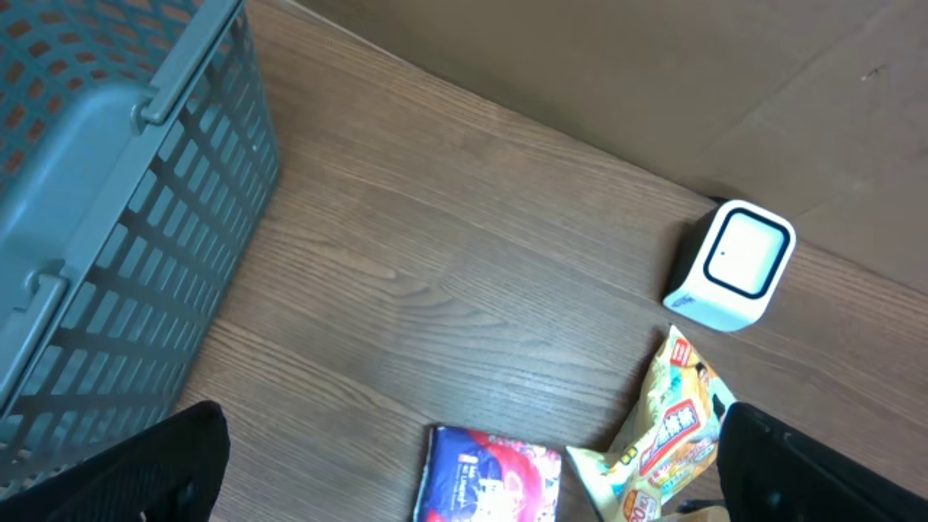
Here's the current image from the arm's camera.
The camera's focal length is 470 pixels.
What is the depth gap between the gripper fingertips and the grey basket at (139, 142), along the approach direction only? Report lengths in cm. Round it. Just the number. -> 18
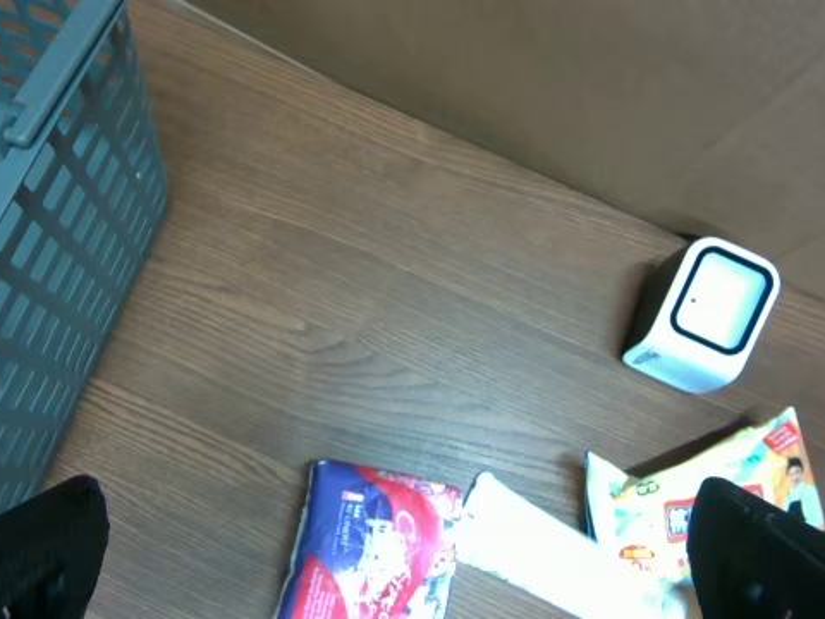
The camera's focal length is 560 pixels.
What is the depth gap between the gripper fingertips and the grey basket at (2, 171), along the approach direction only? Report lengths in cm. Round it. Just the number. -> 18
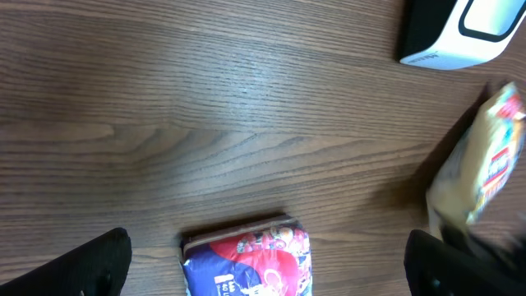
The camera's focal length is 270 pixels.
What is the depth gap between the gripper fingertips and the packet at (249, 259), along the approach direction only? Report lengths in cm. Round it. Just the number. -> 10
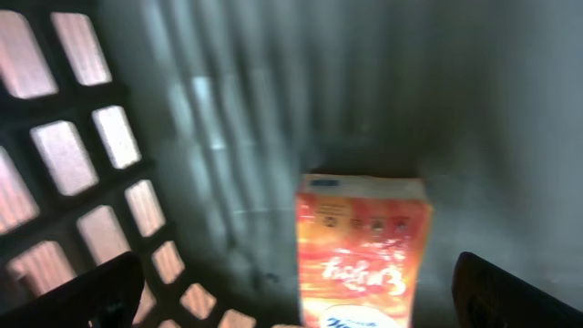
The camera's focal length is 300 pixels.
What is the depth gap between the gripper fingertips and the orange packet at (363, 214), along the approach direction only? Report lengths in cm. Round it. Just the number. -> 2
